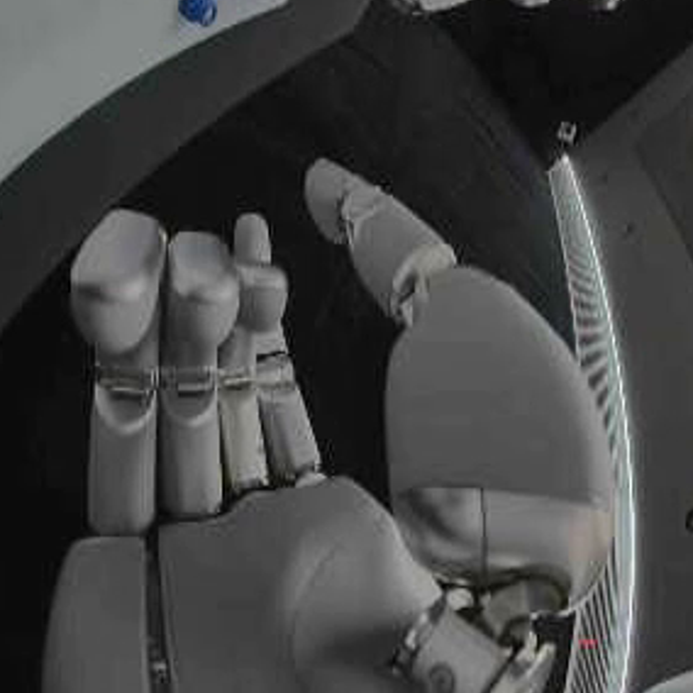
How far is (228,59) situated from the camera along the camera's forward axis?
0.253 metres

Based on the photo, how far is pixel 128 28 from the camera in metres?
0.116

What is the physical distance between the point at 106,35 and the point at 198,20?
2.49 inches

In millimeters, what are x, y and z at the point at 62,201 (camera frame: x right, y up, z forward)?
(-195, 73, 159)

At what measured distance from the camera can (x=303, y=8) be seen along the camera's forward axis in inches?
12.31

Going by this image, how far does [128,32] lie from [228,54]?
15.6 cm

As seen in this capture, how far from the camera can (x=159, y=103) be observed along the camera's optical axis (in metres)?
0.202

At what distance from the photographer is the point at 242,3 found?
0.198 m

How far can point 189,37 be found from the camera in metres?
0.170

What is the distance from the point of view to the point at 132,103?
0.172 m

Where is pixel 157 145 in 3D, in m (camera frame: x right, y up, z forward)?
(-0.172, 0.143, 0.239)

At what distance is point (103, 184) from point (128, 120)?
0.156 ft

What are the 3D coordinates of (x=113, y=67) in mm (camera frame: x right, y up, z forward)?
(-134, 124, 126)

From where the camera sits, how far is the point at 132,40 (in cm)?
12.6

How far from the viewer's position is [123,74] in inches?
5.41
